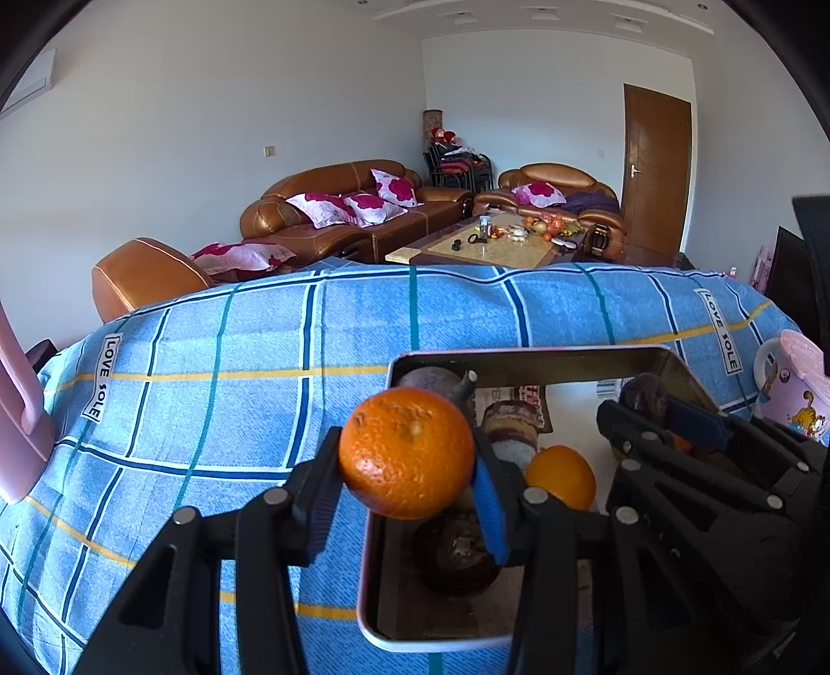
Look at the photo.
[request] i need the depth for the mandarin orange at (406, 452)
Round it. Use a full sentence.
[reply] From the lens, the mandarin orange at (406, 452) is about 9 cm away.
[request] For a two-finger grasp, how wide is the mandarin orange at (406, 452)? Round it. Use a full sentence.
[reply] In reality, the mandarin orange at (406, 452) is 4 cm wide.
